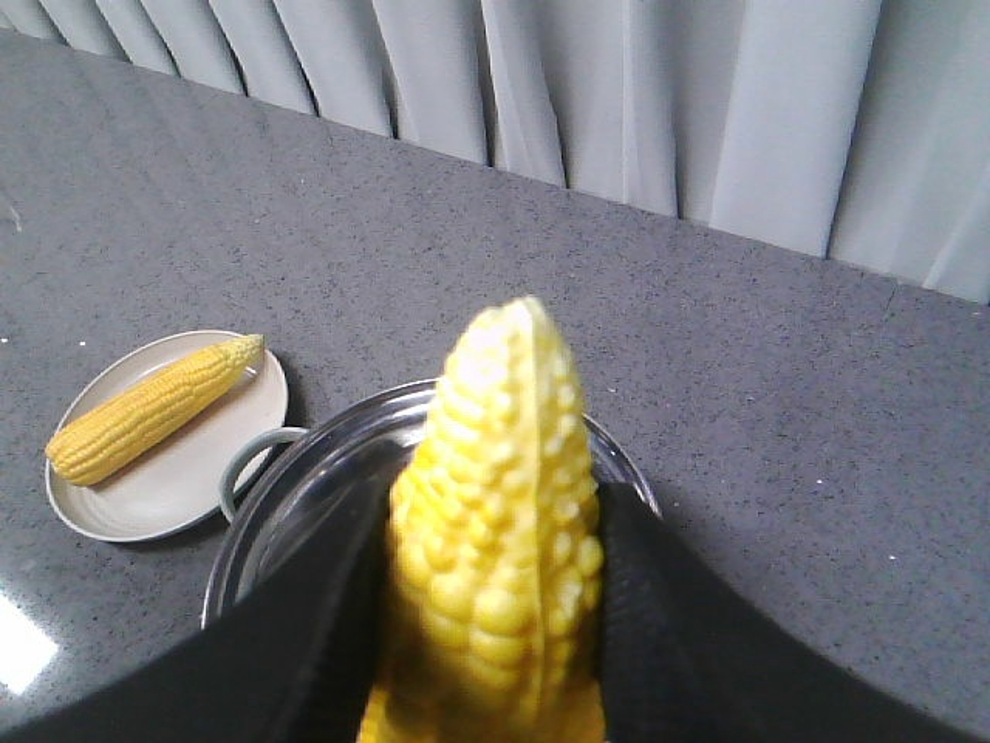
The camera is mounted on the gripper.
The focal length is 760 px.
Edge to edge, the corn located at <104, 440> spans 46 mm.
